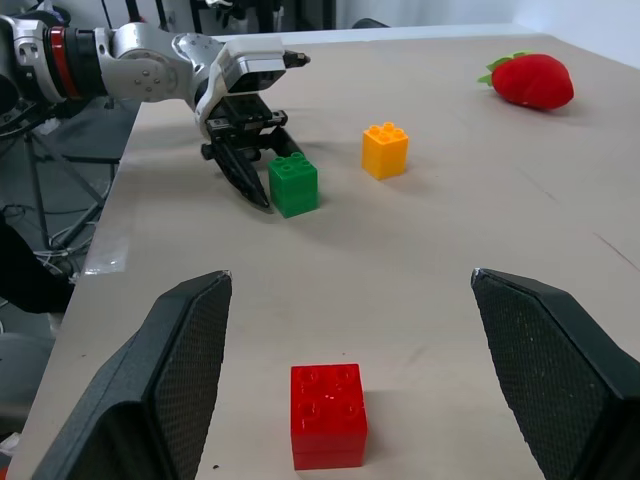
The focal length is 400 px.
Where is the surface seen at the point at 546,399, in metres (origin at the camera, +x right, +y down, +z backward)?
(0.042, 0.029, -0.072)

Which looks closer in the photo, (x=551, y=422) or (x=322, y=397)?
(x=551, y=422)

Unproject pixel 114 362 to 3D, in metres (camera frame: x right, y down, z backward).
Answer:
(-0.032, 0.020, -0.063)

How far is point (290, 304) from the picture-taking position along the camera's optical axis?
0.25 meters

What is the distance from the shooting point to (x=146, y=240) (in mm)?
306

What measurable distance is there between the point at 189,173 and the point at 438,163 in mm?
246

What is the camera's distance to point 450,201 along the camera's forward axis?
1.145 feet

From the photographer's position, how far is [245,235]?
1.017 ft

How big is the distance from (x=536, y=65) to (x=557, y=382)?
54.2 cm

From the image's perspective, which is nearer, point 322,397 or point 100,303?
point 322,397

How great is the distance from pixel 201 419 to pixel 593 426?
0.219ft

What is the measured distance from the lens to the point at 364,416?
15.9cm

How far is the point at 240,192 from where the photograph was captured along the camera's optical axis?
344mm

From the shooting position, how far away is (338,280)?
271 mm

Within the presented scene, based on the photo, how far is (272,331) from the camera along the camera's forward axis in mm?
237

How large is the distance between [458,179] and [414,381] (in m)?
0.23

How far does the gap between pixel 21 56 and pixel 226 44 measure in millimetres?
175

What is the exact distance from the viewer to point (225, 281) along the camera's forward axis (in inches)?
3.68

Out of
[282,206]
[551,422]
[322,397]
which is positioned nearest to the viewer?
[551,422]

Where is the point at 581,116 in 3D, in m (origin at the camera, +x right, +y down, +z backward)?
(0.329, -0.153, -0.495)

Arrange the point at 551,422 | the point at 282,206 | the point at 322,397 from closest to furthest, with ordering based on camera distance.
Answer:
the point at 551,422 < the point at 322,397 < the point at 282,206

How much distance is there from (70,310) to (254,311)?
0.12 metres

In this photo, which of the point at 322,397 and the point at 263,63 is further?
the point at 263,63
